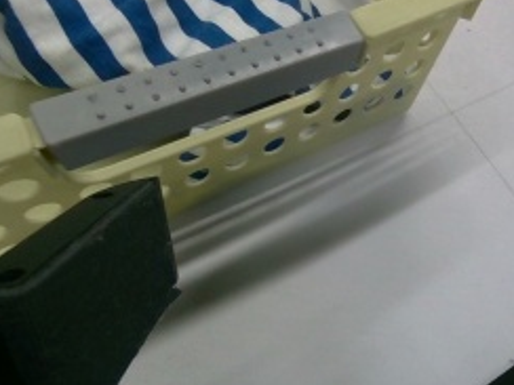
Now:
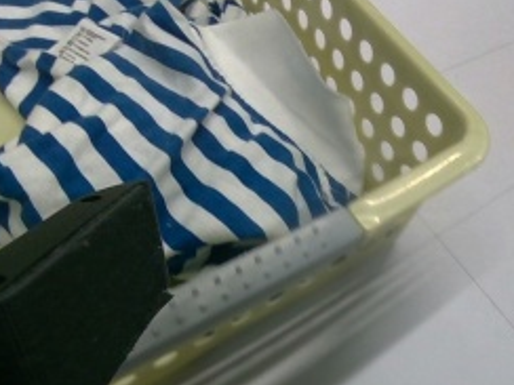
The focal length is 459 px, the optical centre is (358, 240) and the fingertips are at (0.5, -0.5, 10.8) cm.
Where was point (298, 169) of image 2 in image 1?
[304, 12]
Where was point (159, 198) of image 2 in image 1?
[153, 30]
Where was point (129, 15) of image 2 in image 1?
out of view
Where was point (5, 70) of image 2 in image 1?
out of view
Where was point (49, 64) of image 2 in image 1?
out of view
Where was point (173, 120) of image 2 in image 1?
out of view
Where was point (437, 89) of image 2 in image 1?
out of view
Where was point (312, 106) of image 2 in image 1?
out of view
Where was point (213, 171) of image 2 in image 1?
[213, 6]
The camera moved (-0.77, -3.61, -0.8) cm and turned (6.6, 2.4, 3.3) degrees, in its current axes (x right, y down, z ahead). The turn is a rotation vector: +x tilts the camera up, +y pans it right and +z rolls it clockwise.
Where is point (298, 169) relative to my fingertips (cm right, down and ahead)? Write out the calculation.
Same point in image 1: (304, 12)
Lens distortion: small
Corrected for the turn = (304, 12) rotated by (-6.6, -2.4, -3.3) degrees = (276, 77)
Shift in y = 77 - 169 = -92 px
Pixels from centre = 77 - 240 = -163 px
Depth = (focal length × move down - pixels from centre × move ahead) / shift = (459 × (-3.61) - (-163) × (-0.8)) / (-92) = (-1656.99 - 130.4) / (-92) = -1787.39 / (-92) = 19.4 cm
Right of the camera = (x - centre x) × depth / focal length = (298 - 358) × 19.4 / 459 = -2.5 cm
Down from the camera = (y - centre y) × depth / focal length = (169 - 240) × 19.4 / 459 = -3.0 cm
Offset = (right, down, depth) - fingertips = (-2.5, -3.0, 19.4) - (0.5, -0.5, 10.8) = (-3.0, -2.5, 8.6) cm
Between the fingers? no
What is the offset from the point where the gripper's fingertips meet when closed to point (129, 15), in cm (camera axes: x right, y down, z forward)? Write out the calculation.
Same point in image 1: out of view, so can't triangulate
Depth ≈ 23.6 cm
Right of the camera ≈ -11.9 cm
Down from the camera ≈ -11.7 cm
Offset = (right, down, depth) - fingertips = (-11.9, -11.7, 23.6) - (0.5, -0.5, 10.8) = (-12.4, -11.2, 12.8) cm
Between the fingers? no
